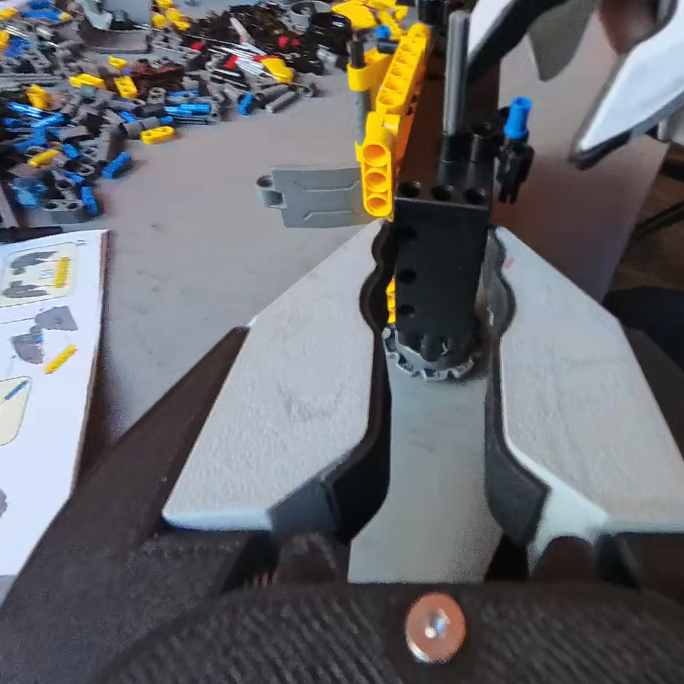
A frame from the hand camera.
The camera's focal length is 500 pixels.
Taking depth into account, what's the distance between the surface at 370,555 and the surface at 619,455 in centimetres? Answer in a sentence. -> My estimate is 10.9 cm.
Taking depth into account, what's the distance between the surface at 209,519 and the surface at 315,428 in centimetres? Answer in a sentence. -> My estimate is 1.7 cm.
Taking depth into account, what's the distance between the surface at 509,432 and the surface at 34,125 in centimetres? Answer in a sentence. -> My estimate is 30.5 cm.
Depth order question: does the surface at 34,125 come after the surface at 209,519 going away from the camera? -> yes
